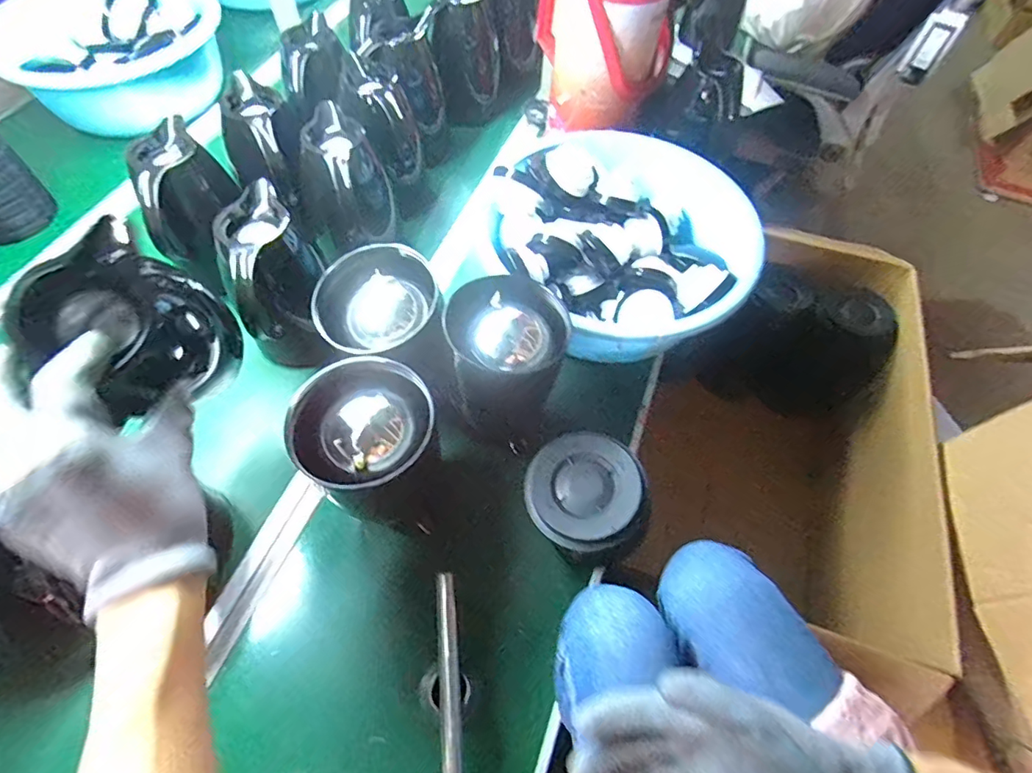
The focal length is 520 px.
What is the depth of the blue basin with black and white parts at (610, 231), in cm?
69.9
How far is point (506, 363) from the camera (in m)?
0.540
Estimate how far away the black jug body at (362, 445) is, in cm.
54.1
